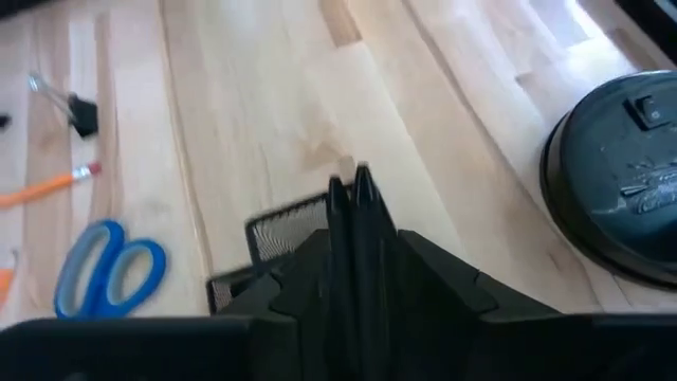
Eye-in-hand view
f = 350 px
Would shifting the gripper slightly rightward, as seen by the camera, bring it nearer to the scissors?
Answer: no
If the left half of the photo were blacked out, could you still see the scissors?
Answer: no
